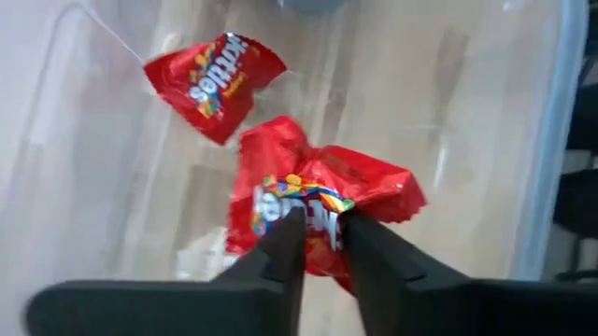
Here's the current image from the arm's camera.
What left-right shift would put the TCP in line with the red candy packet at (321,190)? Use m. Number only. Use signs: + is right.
-0.003
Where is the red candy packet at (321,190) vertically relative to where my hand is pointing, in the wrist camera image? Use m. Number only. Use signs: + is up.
0.016
